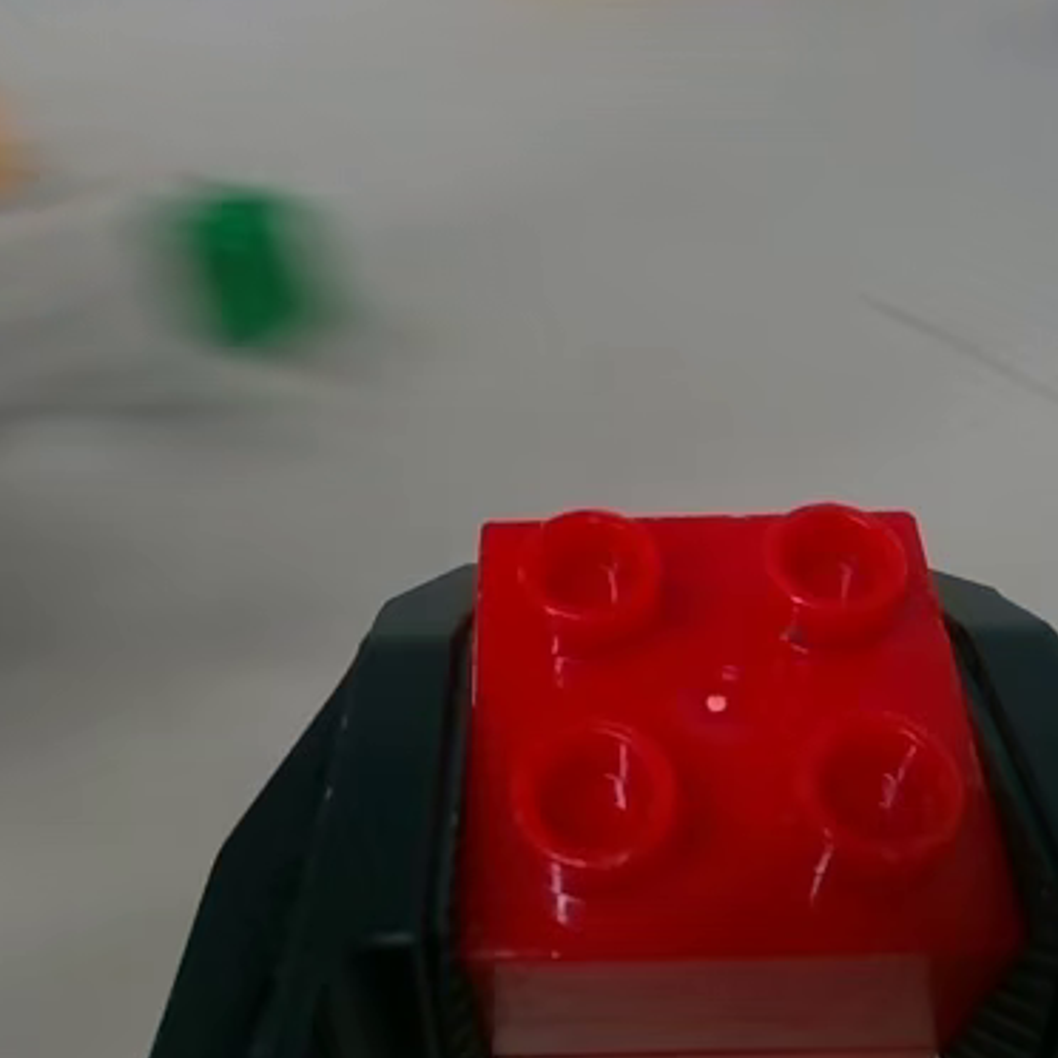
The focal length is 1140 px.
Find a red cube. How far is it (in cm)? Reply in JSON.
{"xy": [740, 897], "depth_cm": 6.2}
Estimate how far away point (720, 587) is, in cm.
7.3
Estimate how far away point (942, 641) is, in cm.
7.1
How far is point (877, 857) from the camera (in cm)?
6.0
